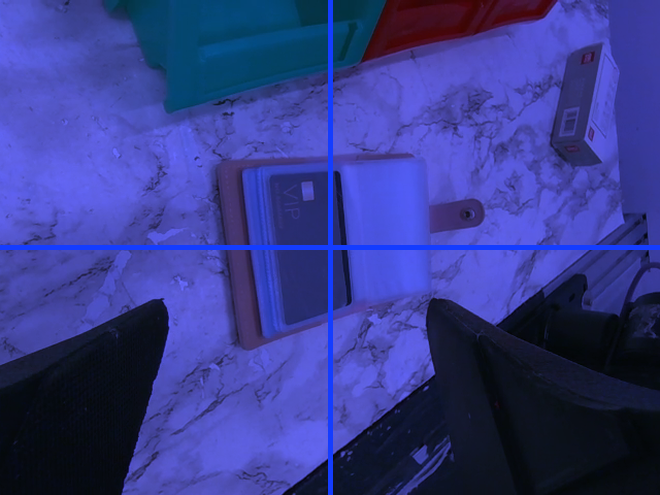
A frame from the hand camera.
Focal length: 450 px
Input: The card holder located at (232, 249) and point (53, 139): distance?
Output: About 3.8 inches, straight-line.
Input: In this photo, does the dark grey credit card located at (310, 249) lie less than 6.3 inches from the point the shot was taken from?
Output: No.
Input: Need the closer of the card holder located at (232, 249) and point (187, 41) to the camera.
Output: That would be point (187, 41).
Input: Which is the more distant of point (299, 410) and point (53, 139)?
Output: Point (299, 410) is further away.
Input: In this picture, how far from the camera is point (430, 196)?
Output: The depth is 14.0 inches.
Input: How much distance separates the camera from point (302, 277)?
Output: Point (302, 277) sits about 10.3 inches away.
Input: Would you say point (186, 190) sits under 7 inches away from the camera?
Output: No.
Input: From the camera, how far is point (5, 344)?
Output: I'd estimate 7.1 inches.
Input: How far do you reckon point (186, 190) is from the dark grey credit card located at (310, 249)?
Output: Roughly 3.1 inches in a straight line.
